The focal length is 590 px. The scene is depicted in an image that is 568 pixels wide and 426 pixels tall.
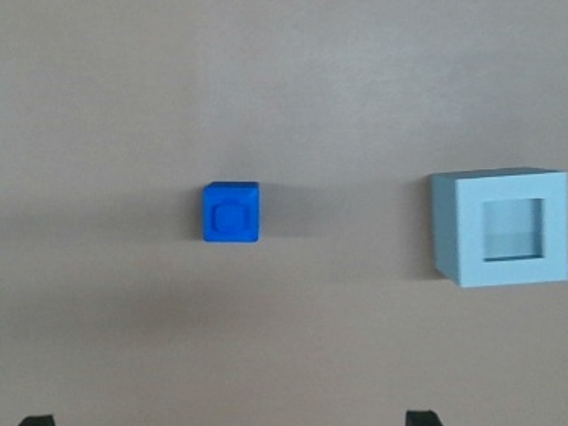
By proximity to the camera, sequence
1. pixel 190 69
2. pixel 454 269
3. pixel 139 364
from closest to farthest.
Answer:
1. pixel 454 269
2. pixel 190 69
3. pixel 139 364

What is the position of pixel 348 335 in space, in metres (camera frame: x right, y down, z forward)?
(0.062, 0.118, 0.572)

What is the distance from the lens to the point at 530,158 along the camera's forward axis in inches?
21.73

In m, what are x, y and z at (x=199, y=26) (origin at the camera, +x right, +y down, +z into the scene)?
(-0.077, -0.169, 0.531)

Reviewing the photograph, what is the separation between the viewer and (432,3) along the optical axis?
0.531m

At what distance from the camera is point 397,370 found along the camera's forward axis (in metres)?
0.578

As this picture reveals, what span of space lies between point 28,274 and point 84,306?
0.062 m

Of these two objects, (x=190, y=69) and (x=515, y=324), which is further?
(x=515, y=324)

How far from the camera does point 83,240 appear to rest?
55.6 cm

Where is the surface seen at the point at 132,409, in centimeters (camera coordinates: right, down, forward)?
(-15.0, 19.5, 57.9)

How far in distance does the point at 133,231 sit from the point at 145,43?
174 mm

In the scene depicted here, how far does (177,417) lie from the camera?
0.580 meters

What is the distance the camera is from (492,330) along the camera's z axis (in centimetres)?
57.4

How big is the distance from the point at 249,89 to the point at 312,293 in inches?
7.94

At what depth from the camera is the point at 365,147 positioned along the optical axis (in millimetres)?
548

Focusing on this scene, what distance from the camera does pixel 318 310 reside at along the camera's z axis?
0.569 m

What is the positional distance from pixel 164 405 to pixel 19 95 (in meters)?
0.327

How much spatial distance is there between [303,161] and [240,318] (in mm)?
163

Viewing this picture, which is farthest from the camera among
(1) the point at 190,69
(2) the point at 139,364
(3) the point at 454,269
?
(2) the point at 139,364

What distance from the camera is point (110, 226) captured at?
0.555m

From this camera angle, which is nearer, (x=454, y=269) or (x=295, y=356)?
(x=454, y=269)

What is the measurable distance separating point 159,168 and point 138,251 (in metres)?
0.082
